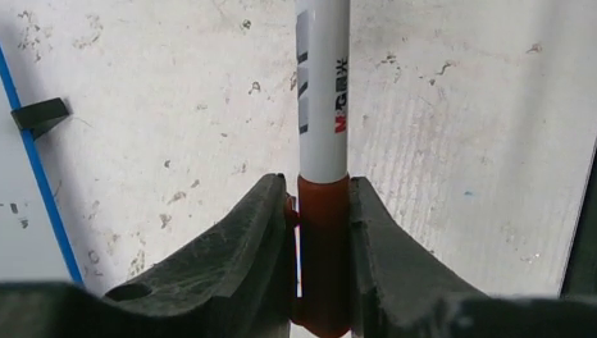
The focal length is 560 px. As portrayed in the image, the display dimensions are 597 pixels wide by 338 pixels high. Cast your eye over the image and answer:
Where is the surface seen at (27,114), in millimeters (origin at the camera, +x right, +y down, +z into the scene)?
(-162, -33, 343)

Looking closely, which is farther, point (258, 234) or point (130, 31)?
point (130, 31)

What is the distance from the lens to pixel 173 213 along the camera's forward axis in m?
0.332

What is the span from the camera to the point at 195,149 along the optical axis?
0.327 meters

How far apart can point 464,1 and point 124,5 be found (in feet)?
0.681

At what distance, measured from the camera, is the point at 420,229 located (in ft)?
0.914

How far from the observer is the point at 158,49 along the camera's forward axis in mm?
337

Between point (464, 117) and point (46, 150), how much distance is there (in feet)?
0.861

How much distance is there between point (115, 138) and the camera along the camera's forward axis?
34.7 centimetres

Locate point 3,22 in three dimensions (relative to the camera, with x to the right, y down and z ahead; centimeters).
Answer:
(-20.1, -10.0, 38.3)

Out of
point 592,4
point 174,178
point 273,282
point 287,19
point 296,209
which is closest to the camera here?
point 273,282

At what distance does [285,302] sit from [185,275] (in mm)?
35

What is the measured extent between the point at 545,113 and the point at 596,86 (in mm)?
26

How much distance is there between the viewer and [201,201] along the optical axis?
32.5cm

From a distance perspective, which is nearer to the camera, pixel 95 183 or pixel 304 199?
pixel 304 199

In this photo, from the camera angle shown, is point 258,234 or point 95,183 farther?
point 95,183

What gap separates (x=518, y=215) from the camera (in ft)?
0.857

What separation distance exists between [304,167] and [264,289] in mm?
32

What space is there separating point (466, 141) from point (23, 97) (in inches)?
11.27

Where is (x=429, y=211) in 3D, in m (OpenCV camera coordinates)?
(0.066, 0.021, 0.277)

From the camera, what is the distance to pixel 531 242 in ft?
0.849

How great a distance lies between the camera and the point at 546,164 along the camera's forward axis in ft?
0.840

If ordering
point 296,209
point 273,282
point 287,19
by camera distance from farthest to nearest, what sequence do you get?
point 287,19 > point 296,209 > point 273,282
